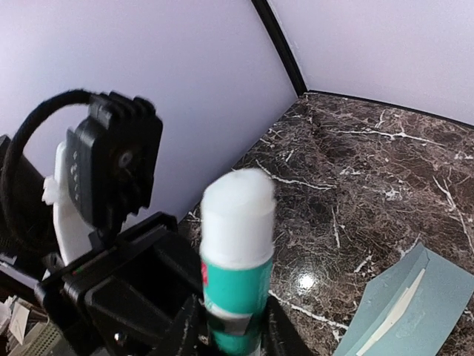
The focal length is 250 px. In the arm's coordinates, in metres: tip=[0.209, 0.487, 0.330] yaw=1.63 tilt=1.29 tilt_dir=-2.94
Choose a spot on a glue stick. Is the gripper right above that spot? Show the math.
Glue stick: at (238, 204)
Where the gripper would land: (231, 307)
Gap right in the picture ≈ 0.025 m
Gap up in the picture ≈ 0.011 m
Picture right, in the arm's axes = (cos(yaw), sin(yaw)) = (cos(1.63), sin(1.63)) = (-0.059, 0.998)
Picture up, in the arm's axes = (-sin(yaw), cos(yaw)) = (-0.998, -0.059)
Move = gap right × picture right + gap up × picture up = 0.025 × (-0.059, 0.998) + 0.011 × (-0.998, -0.059) = (-0.012, 0.024) m
Goal = tip + move = (0.209, 0.487) + (-0.012, 0.024) = (0.197, 0.511) m
Length of the move = √((-0.012)² + 0.024²) = 0.027 m
Lined up (within 0.02 m)? 0.027 ≥ 0.02, so no
